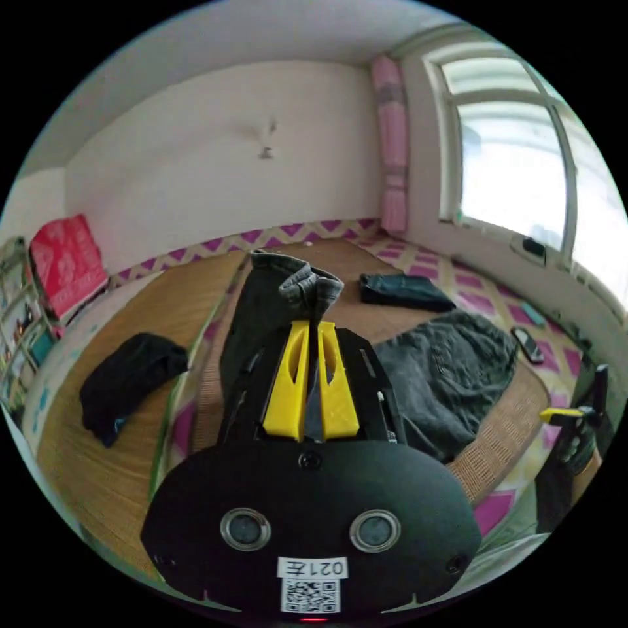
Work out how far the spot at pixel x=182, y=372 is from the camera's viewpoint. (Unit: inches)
17.4 in
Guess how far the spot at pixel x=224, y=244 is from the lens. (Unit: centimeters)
170.9 cm
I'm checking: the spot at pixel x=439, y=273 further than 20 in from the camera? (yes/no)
Yes
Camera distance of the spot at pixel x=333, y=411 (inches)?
2.7 in
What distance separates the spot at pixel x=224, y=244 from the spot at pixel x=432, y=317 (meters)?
1.953 m
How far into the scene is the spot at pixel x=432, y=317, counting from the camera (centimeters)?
60.0 cm
